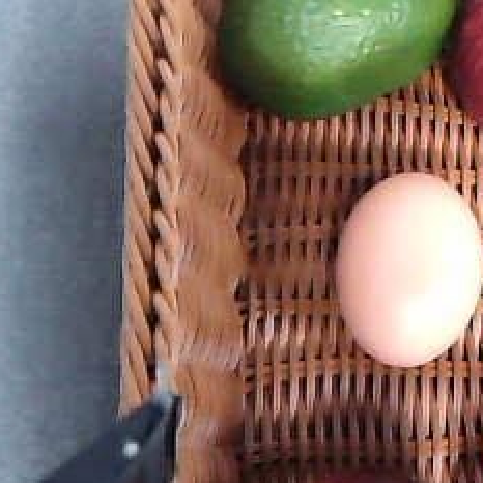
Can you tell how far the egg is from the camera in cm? ~26.7 cm
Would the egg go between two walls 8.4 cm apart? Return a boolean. true
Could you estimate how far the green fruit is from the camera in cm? ~27.0 cm
